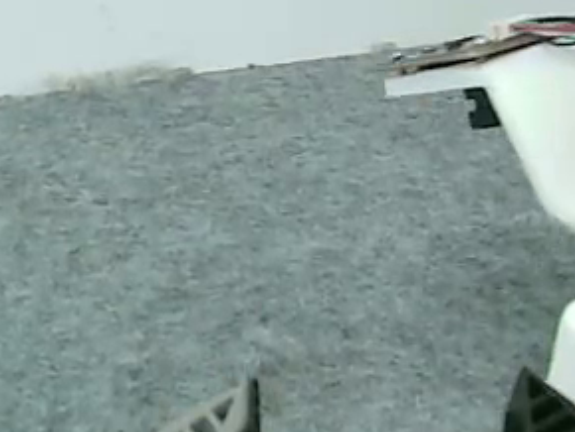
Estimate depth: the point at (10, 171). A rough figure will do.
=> 38 centimeters
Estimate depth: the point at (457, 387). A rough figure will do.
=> 27 centimeters
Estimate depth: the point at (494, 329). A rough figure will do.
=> 29 centimeters
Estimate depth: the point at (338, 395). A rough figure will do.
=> 27 centimeters
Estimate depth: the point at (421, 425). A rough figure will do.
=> 26 centimeters
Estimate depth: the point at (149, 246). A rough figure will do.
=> 33 centimeters
